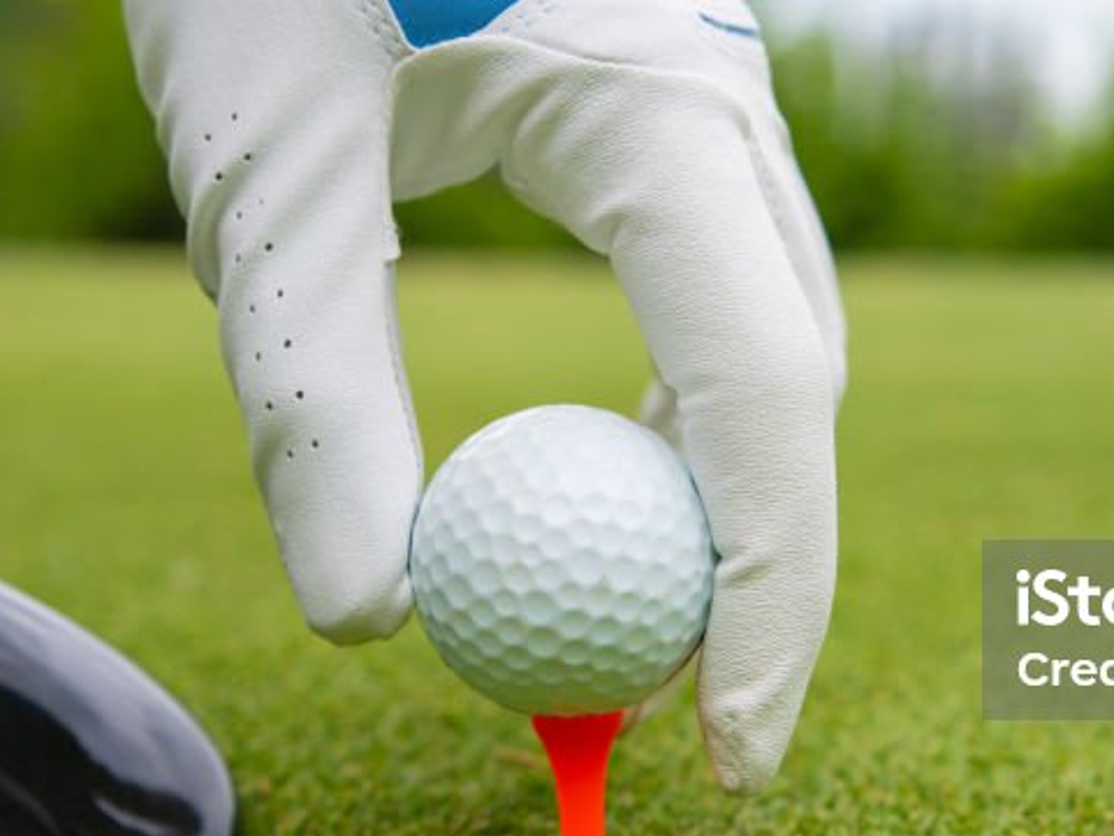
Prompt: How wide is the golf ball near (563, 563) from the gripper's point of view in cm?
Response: about 4.2 centimetres

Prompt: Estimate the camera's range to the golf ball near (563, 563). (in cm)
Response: about 30.4 centimetres

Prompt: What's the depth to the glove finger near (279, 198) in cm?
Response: about 31.2 centimetres

